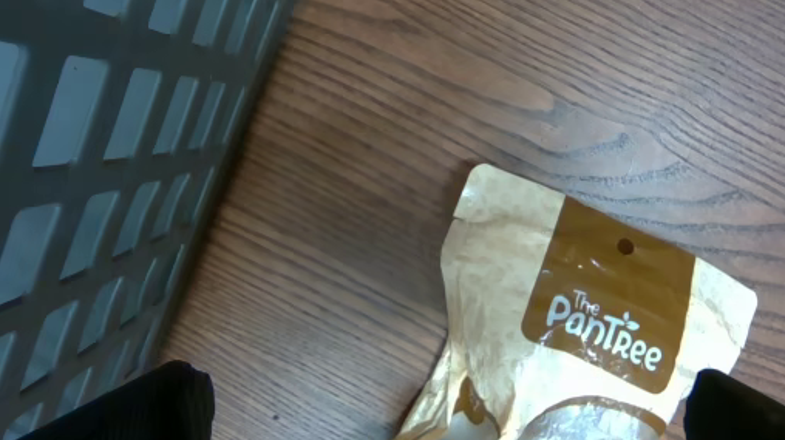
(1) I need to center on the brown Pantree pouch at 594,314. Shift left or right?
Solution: Right
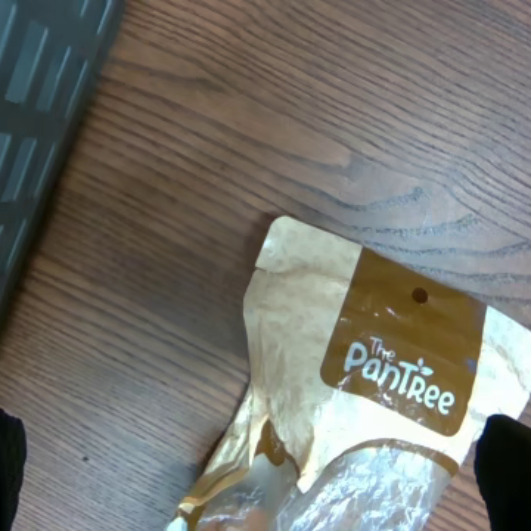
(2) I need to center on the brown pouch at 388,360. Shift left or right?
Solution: Right
